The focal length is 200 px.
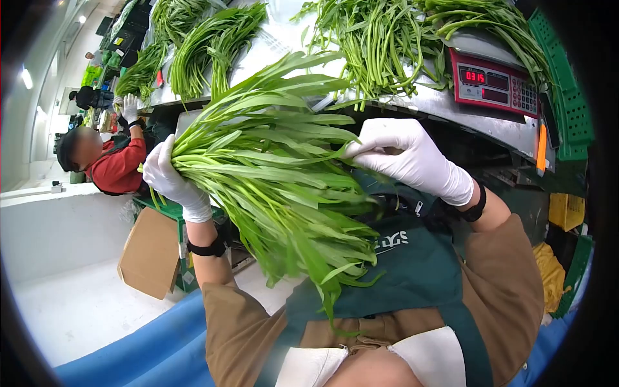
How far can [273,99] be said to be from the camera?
6.95 inches

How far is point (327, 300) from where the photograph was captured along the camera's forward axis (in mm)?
180

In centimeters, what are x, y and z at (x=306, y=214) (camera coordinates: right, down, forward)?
(0.8, 2.3, 20.0)

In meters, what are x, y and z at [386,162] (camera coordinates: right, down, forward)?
(0.091, -0.030, 0.192)

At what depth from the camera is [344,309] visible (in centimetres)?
21.9

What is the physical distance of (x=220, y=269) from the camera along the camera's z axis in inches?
13.77

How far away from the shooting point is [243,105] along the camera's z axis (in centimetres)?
17.2

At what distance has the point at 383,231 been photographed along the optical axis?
1.127ft

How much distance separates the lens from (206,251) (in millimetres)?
332

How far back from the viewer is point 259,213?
0.20m

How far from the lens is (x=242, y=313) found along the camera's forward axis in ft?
0.85
